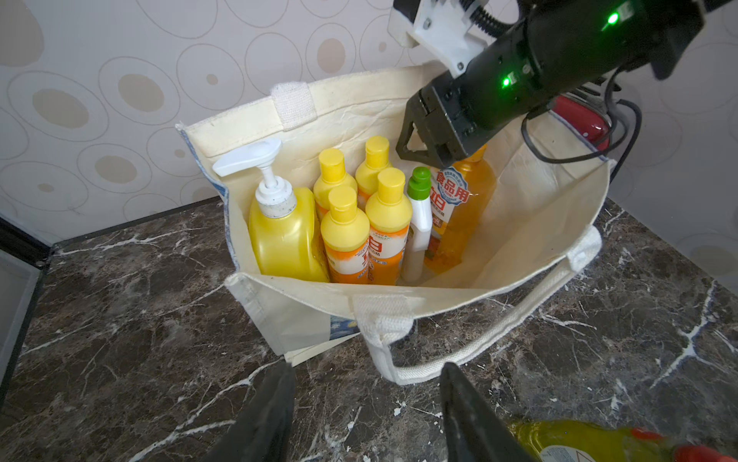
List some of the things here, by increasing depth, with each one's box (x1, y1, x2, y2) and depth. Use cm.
yellow capped bottle: [213, 138, 329, 282], 25.3 cm
yellow capped bottle: [321, 185, 370, 284], 26.2 cm
yellow capped bottle: [366, 167, 413, 285], 27.6 cm
yellow capped bottle: [313, 148, 357, 221], 28.2 cm
yellow capped bottle: [356, 136, 392, 210], 28.7 cm
white canvas tote bag: [178, 64, 611, 384], 29.3 cm
yellow capped bottle: [425, 146, 497, 273], 32.6 cm

